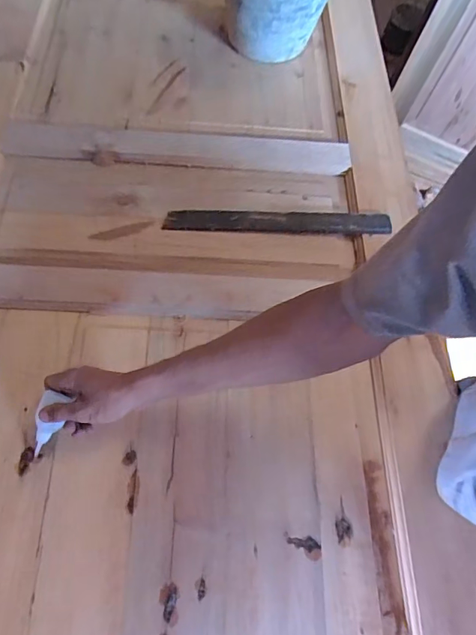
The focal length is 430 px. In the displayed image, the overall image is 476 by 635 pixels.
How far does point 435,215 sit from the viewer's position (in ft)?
1.03

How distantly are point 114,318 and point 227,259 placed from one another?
7.88 inches

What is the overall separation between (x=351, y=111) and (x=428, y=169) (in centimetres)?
134.2

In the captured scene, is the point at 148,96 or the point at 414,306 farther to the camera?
the point at 148,96

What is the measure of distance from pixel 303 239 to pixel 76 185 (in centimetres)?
38.8

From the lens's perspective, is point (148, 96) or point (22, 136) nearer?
point (22, 136)

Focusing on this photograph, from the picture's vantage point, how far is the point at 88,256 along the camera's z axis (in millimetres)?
664

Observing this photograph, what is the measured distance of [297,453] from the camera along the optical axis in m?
0.54

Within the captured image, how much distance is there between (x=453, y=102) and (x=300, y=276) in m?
1.63

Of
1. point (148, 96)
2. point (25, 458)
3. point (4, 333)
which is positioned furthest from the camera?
point (148, 96)

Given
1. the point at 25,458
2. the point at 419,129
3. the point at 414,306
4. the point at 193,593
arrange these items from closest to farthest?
the point at 414,306, the point at 193,593, the point at 25,458, the point at 419,129

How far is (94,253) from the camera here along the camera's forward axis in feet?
2.19

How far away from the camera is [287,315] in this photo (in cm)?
43.3

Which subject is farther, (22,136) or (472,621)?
(22,136)

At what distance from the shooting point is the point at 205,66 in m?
0.94

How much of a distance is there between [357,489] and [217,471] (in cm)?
17.7

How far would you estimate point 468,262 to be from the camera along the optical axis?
0.29m

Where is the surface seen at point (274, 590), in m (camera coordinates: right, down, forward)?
(0.041, 0.313, 0.458)

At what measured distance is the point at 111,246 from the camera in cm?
67.5

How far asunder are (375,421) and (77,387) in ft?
1.26

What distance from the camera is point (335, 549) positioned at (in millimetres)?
487

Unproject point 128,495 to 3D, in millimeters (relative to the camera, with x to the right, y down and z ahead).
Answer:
(-134, 219, 485)

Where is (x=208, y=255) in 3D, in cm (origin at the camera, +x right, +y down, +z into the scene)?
(-5.2, -9.1, 68.7)
